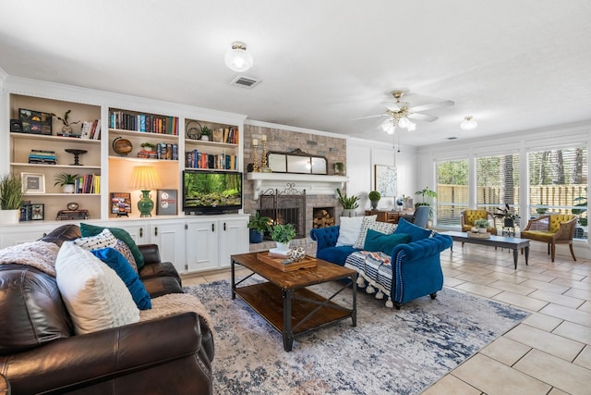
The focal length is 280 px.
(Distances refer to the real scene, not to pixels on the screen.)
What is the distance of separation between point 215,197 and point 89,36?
2466 mm

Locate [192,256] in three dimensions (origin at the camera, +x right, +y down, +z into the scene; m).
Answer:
(-1.46, 0.84, 4.04)

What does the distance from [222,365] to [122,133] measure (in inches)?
134

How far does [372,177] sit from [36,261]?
645 cm

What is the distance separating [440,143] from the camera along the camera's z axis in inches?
290

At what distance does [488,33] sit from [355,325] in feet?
8.61

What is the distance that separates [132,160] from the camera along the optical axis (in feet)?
13.0

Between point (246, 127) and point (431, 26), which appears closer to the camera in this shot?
point (431, 26)

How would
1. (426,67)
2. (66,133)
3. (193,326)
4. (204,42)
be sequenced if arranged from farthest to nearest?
(66,133)
(426,67)
(204,42)
(193,326)

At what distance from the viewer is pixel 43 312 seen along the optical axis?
42.9 inches

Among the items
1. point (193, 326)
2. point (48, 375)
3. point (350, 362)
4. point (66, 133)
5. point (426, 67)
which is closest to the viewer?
point (48, 375)

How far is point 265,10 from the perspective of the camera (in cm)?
199

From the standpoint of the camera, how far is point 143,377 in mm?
1156

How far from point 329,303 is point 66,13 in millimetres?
3007

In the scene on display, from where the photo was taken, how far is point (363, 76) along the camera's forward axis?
121 inches

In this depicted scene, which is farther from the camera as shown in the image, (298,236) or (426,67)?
(298,236)

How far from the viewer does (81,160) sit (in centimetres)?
376

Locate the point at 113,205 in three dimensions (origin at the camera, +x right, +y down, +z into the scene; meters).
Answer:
(-2.50, 0.11, 3.90)

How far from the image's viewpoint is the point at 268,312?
2.44 meters

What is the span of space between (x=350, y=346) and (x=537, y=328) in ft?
5.56

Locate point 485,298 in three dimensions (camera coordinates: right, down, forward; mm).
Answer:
(2095, 1111, 3145)

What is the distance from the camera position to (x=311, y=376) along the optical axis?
71.7 inches

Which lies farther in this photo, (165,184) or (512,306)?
(165,184)
